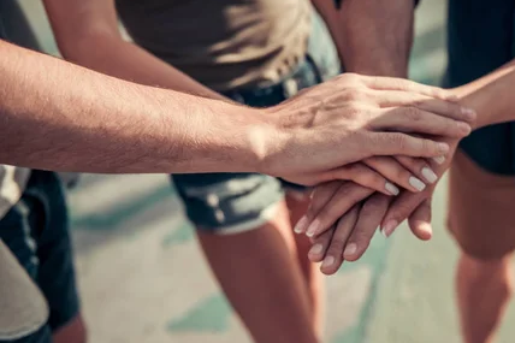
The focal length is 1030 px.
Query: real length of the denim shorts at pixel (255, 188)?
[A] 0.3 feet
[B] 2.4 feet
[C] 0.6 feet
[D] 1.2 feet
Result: D
